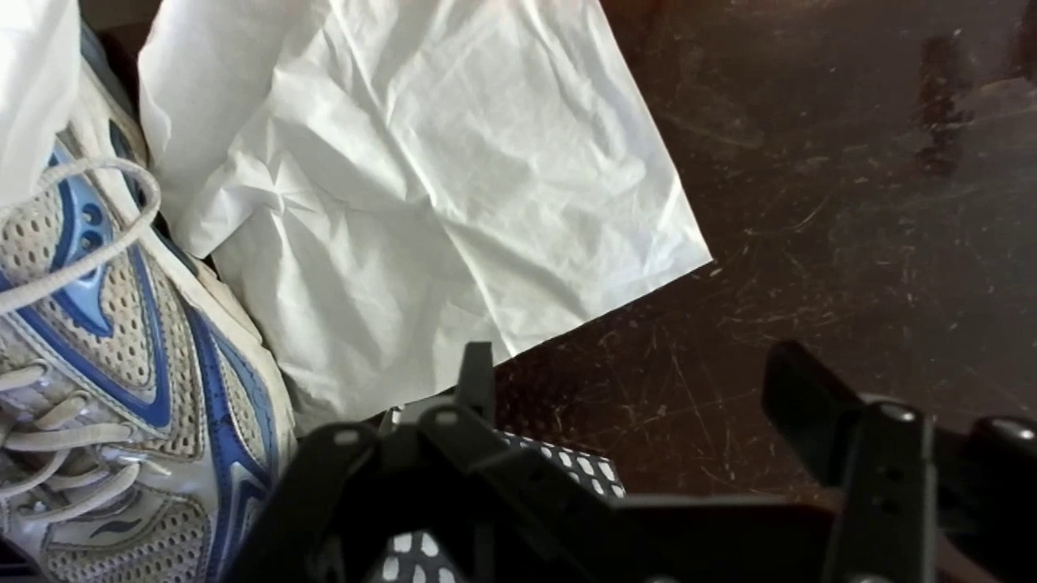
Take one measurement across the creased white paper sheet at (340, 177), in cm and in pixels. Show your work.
True size ≈ 19.5 cm
Opposite edges: (183, 250), (619, 49)
Apparent size = √((619 - 183)² + (250 - 49)²) = 480 px
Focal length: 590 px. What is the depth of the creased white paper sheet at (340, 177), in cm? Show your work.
Depth = focal length × true size / apparent size = 590 × 19.5 / 480 = 24.0 cm
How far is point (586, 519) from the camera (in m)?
0.084
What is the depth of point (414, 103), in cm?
24.0
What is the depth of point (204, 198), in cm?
23.2
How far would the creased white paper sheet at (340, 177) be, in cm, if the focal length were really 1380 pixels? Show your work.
Depth = focal length × true size / apparent size = 1380 × 19.5 / 480 = 56.1 cm
